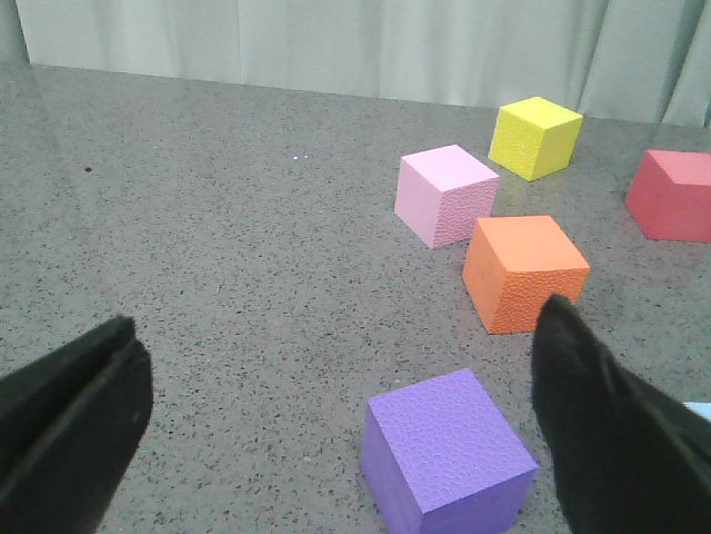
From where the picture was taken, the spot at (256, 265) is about 17.3in away.
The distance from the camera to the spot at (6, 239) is 17.6in.
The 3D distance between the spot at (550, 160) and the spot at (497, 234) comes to 8.9in.
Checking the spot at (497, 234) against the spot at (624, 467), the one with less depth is the spot at (624, 467).
